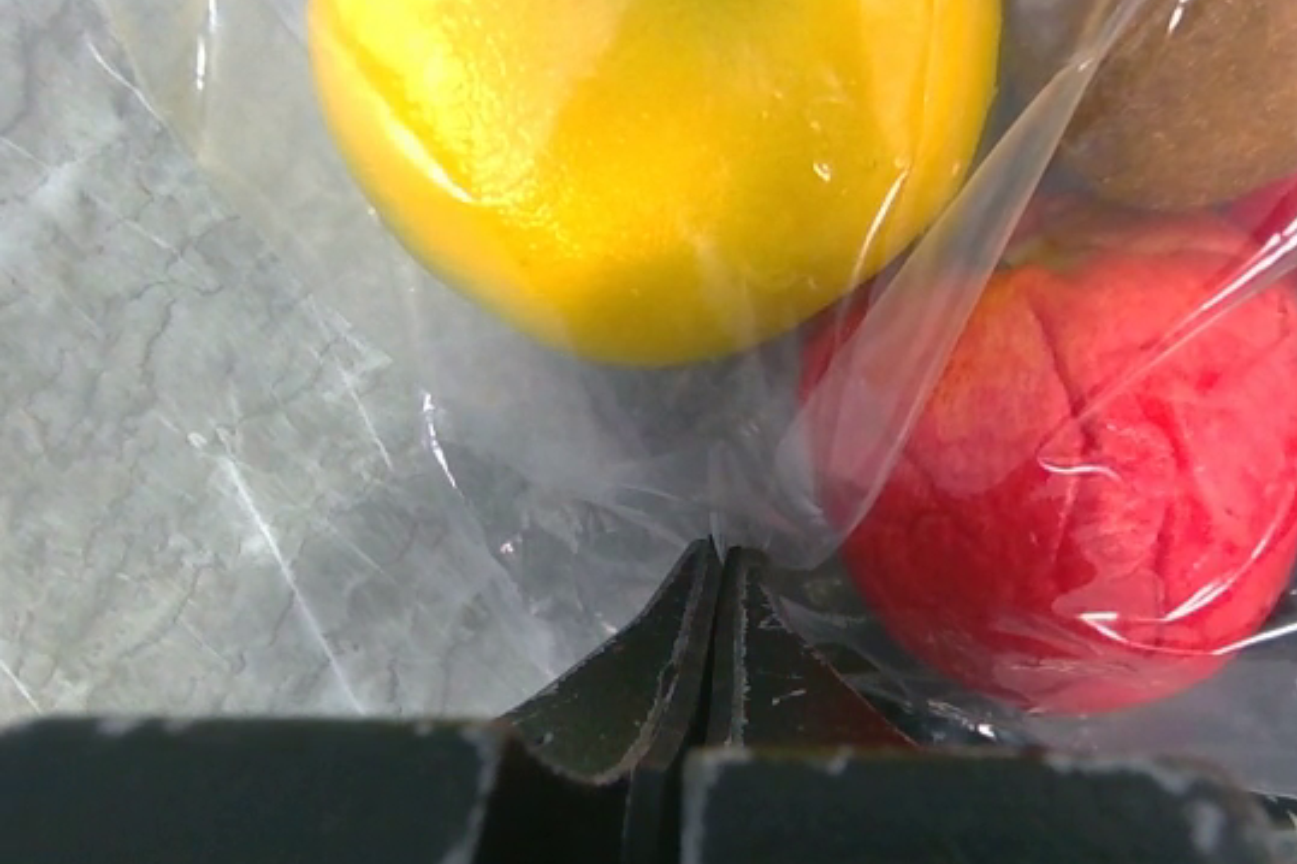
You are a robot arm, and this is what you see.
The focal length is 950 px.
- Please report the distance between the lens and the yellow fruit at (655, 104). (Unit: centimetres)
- Somewhere near 10.4 centimetres.
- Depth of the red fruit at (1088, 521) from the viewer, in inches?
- Close to 4.4 inches.
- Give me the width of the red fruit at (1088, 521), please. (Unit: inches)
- Approximately 2.0 inches.
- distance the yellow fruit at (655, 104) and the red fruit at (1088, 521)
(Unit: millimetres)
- They're about 70 millimetres apart.
